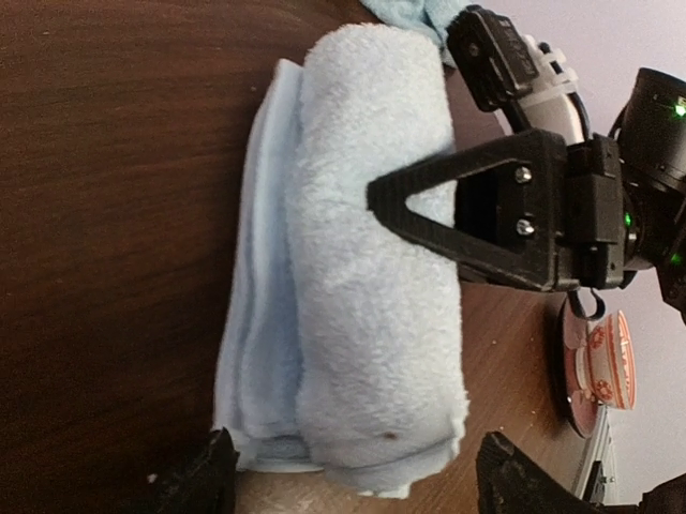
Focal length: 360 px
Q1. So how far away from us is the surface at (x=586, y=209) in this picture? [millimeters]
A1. approximately 118 millimetres

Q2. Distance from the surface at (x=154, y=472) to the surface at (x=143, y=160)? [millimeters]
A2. approximately 103 millimetres

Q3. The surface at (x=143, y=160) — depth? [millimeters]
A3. approximately 109 millimetres

